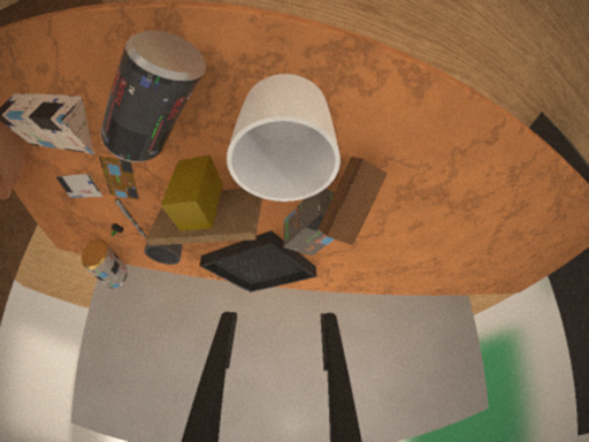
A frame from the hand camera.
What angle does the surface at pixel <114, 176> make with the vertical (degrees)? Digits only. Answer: 90
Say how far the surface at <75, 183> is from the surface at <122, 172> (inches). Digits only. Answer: 4.6
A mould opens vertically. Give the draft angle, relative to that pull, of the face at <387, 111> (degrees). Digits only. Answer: 90
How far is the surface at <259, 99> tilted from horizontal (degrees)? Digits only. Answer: 88
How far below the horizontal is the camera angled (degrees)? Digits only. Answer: 36
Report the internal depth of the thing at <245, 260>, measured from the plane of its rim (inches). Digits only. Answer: 0.7
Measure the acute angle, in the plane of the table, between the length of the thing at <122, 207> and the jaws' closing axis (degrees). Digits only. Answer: 89
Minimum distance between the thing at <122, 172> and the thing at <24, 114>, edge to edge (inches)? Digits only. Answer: 0.3
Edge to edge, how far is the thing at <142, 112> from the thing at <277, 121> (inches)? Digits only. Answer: 1.8
